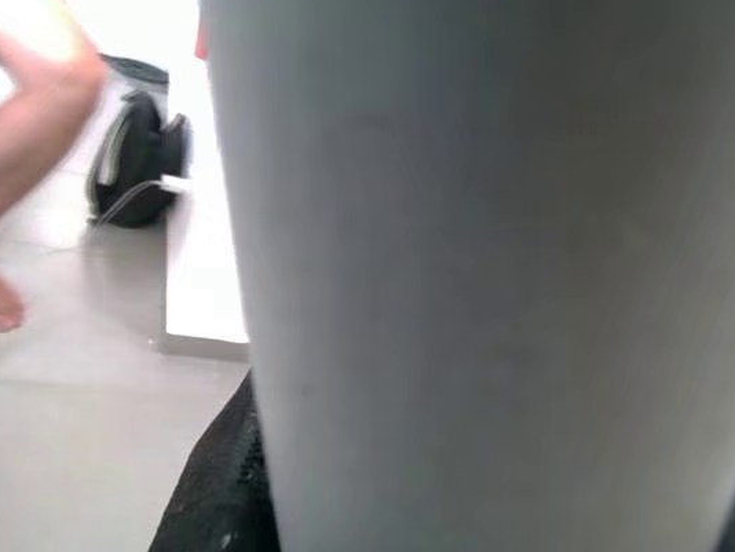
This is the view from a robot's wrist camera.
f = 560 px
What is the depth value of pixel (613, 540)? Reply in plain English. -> In this image, the depth of pixel (613, 540) is roughly 61 mm.
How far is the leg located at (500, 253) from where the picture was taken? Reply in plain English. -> Looking through the camera, the leg located at (500, 253) is about 49 mm away.
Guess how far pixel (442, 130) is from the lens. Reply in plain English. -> From the lens, pixel (442, 130) is about 46 mm away.
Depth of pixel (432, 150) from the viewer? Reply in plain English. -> In camera coordinates, pixel (432, 150) has a depth of 47 mm.
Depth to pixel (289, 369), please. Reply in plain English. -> The camera sees pixel (289, 369) at a depth of 62 mm.
